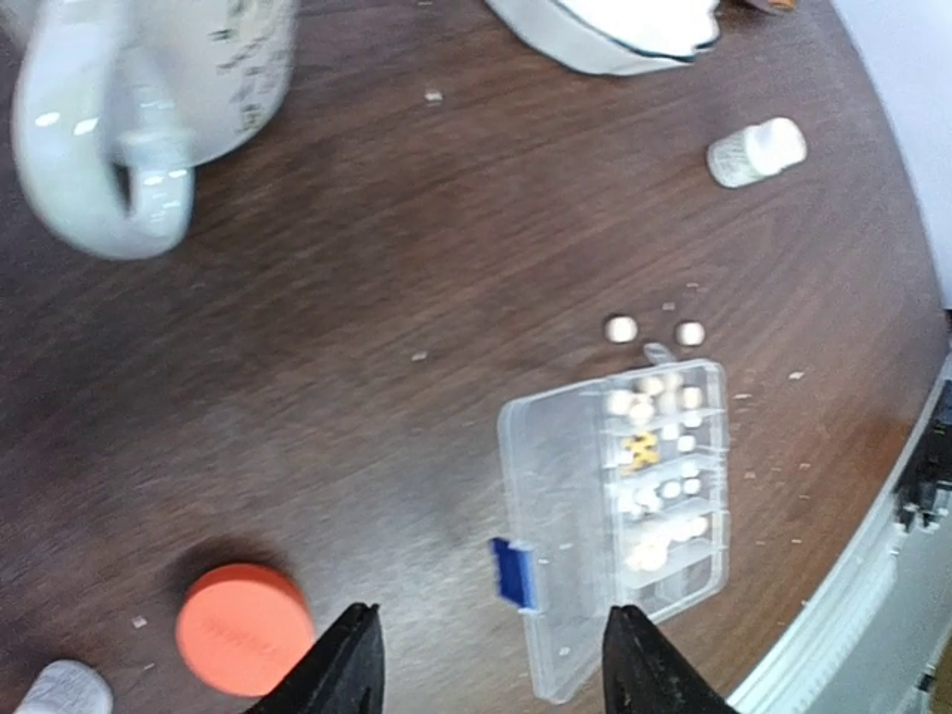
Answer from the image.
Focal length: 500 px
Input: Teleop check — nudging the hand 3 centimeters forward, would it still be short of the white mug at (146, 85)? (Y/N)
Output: Y.
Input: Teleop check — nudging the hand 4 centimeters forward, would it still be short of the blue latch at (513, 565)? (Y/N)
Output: Y.
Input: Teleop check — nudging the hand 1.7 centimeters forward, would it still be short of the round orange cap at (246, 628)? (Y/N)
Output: Y.
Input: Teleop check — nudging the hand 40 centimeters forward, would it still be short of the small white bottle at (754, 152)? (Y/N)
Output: N.
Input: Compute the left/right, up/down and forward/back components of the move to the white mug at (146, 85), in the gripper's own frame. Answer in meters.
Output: The fingertips will meet the white mug at (146, 85) after a gripper-frame move of 0.089 meters left, 0.115 meters up and 0.051 meters forward.
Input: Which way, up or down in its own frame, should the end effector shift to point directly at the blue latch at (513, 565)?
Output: In the end effector's frame, the vertical direction toward the blue latch at (513, 565) is down.
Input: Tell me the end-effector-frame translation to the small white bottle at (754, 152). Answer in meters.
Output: The hand-frame displacement from the fingertips to the small white bottle at (754, 152) is 0.139 meters right, 0.101 meters up and 0.192 meters forward.
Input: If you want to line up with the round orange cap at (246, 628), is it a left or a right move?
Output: My answer: left.
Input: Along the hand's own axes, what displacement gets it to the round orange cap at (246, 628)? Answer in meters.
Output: Using the gripper's own axes, the move from the fingertips to the round orange cap at (246, 628) is 0.090 meters left, 0.060 meters down and 0.035 meters forward.
